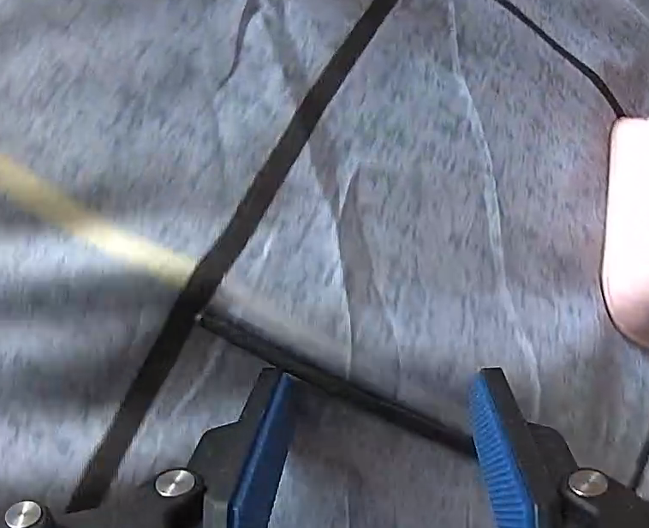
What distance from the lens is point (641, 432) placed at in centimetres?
16.1

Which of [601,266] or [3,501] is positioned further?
[601,266]

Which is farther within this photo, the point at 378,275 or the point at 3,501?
the point at 378,275

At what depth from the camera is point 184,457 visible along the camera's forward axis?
11.5 cm

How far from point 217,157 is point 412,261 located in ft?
0.20

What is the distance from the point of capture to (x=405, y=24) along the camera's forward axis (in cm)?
16.3

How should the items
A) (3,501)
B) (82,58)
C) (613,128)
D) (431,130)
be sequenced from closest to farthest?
(3,501)
(82,58)
(431,130)
(613,128)

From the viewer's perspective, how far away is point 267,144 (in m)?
0.14

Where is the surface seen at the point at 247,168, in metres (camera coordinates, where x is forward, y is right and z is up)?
(0.134, -0.020, 0.024)

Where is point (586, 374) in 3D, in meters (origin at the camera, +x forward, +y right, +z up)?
(0.156, 0.086, -0.037)

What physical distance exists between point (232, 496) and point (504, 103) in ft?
0.50

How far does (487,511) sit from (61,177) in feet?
0.48

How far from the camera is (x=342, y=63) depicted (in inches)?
5.94

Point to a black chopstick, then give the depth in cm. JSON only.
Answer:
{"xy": [341, 387], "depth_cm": 13.0}

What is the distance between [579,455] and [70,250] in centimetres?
16.0

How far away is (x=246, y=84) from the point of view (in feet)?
0.46

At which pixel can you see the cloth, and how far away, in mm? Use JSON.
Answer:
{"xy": [49, 74], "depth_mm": 122}

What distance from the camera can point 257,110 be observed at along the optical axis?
0.455 ft

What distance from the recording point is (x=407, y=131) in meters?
0.15
